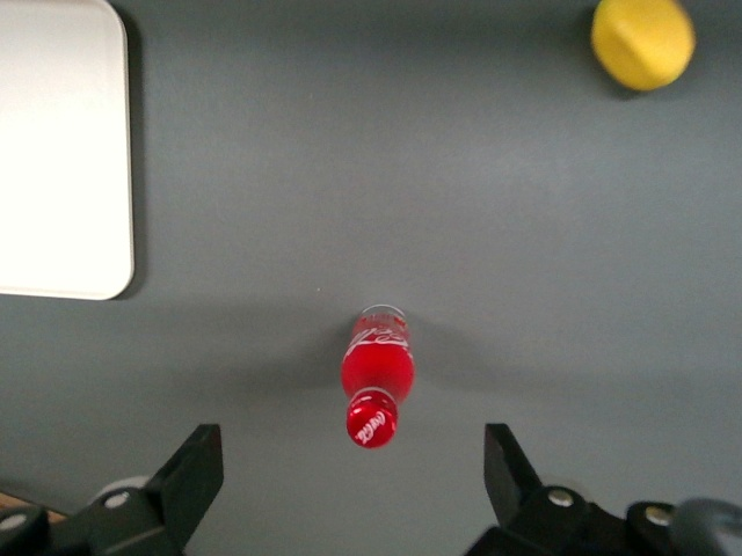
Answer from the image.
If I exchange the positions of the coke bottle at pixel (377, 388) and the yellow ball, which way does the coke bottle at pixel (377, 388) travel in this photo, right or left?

right

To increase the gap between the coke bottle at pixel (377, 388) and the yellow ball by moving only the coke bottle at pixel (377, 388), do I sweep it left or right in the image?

left

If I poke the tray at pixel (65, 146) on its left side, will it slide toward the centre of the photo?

yes

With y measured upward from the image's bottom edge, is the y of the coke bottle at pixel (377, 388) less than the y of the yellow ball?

yes

